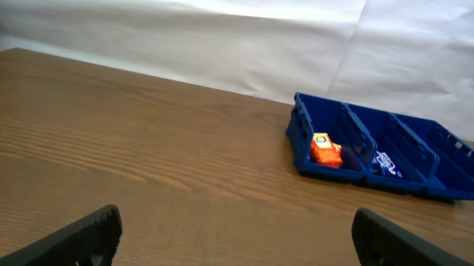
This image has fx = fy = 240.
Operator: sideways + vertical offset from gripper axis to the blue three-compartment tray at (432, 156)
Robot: 28.9 cm right / 11.8 cm down.
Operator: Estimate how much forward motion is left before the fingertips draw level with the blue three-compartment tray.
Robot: 25.7 cm.
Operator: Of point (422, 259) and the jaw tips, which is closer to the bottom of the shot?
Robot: Point (422, 259).
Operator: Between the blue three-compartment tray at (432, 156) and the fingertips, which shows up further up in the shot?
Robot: The blue three-compartment tray at (432, 156).
